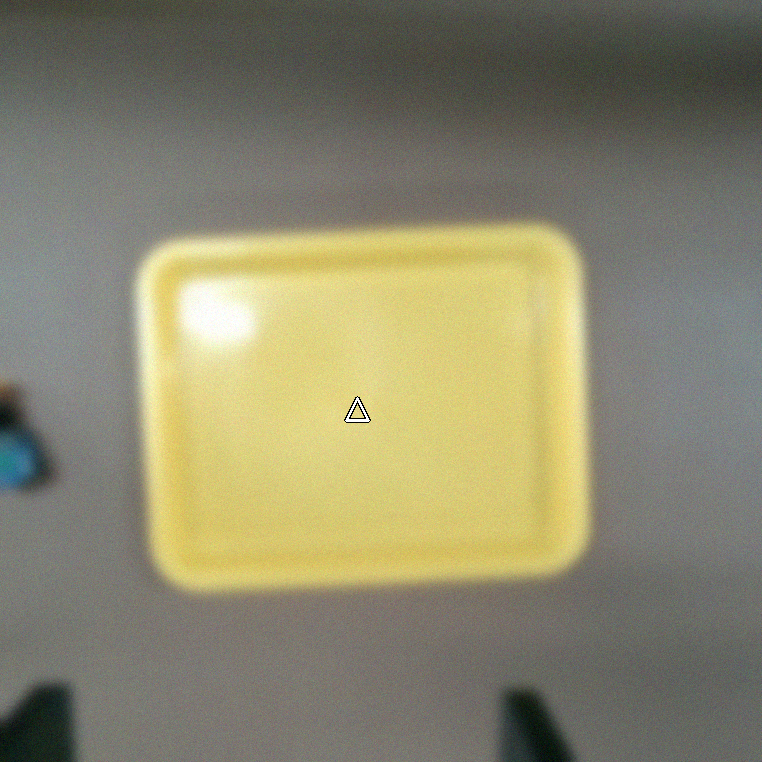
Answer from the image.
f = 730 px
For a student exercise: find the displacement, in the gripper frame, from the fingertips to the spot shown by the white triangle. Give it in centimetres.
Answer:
2.7 centimetres right, 3.5 centimetres up, 41.8 centimetres forward
